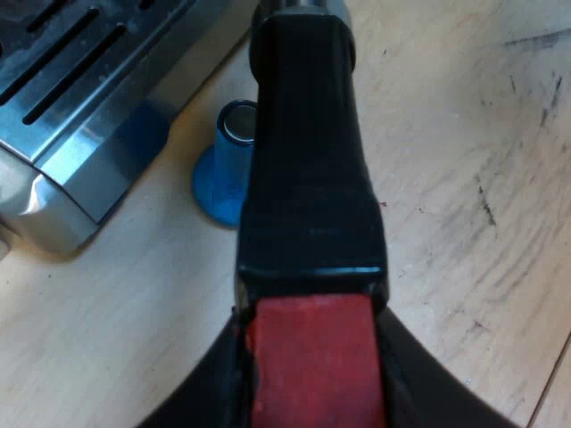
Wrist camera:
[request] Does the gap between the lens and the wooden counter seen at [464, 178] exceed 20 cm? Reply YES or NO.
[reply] YES
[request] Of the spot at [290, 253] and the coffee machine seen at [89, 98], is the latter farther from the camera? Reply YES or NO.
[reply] YES
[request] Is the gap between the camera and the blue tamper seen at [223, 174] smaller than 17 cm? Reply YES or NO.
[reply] NO
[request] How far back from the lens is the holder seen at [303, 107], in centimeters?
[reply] 11 cm
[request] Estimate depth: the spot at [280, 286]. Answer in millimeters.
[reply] 89 mm
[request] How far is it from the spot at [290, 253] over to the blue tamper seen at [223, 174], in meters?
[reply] 0.18 m
